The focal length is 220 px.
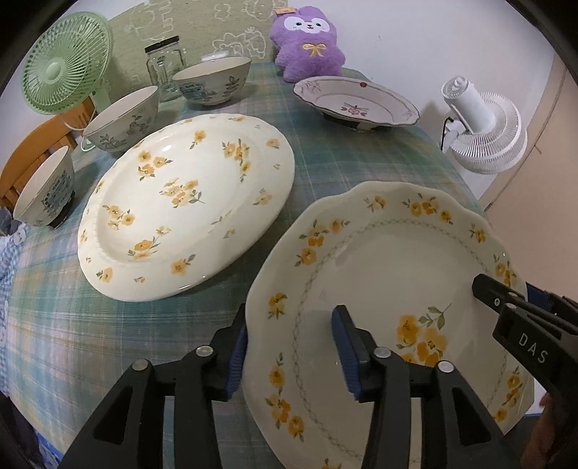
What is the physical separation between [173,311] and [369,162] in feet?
0.73

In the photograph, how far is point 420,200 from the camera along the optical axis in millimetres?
144

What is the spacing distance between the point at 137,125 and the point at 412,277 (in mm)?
335

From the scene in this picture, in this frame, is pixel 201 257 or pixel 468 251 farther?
pixel 468 251

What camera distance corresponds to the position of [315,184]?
0.622 feet

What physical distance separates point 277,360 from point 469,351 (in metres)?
0.14

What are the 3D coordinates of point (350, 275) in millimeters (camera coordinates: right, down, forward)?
(37, 15, 137)

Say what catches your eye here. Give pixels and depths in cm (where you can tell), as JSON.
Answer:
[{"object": "glass jar", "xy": [164, 68]}, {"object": "tablecloth", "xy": [72, 324]}, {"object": "big round plate", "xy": [188, 205], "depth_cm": 17.1}]

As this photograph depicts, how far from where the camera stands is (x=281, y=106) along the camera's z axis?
270 mm

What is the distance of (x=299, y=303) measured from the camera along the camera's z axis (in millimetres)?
120

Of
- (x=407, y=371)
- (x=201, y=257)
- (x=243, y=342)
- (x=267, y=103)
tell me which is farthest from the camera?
(x=267, y=103)

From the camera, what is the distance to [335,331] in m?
0.10

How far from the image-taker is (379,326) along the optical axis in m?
0.12

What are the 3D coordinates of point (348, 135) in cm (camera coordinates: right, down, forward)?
(6.8, -13.8, 23.2)

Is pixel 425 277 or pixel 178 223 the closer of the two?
pixel 425 277

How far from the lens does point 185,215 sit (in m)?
0.17

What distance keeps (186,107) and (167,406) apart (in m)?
0.41

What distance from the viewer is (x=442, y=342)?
11.7 centimetres
